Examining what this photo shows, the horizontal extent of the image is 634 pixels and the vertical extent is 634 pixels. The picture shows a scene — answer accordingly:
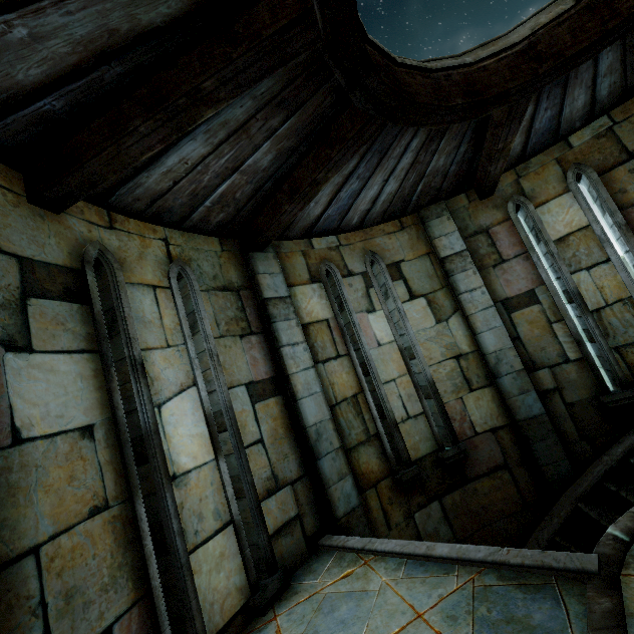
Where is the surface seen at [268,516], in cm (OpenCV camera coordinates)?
(-52, 214, 347)

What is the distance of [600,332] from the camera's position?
5.01m

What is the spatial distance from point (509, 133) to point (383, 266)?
254 cm

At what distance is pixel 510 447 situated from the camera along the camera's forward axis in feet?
17.0

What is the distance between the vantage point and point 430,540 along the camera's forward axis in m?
4.63

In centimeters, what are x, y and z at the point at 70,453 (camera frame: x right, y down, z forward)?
(-166, 92, 217)

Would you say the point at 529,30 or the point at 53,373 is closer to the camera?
the point at 53,373

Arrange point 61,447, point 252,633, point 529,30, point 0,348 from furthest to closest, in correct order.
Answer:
point 529,30 → point 252,633 → point 61,447 → point 0,348

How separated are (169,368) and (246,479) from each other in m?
1.42

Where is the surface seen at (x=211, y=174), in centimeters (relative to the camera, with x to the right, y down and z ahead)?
(-110, -148, 332)

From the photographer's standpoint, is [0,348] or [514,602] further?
[514,602]

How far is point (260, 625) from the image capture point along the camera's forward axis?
282cm

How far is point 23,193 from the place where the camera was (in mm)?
2565

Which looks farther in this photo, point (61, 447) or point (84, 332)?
point (84, 332)

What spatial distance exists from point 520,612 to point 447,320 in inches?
162

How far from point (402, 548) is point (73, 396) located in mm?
3134

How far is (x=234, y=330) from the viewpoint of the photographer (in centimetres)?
411

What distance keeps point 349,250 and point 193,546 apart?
4654 millimetres

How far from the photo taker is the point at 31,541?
1.79 m

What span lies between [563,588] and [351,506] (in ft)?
7.84

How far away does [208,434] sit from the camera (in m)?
3.28

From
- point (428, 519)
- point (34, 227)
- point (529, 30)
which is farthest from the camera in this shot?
point (428, 519)

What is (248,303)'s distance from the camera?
4437mm
